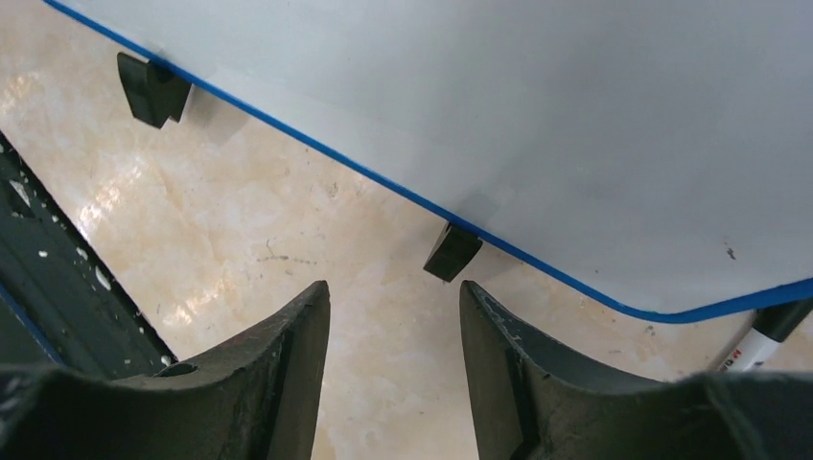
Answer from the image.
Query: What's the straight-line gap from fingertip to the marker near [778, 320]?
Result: I'd put it at 152 millimetres.
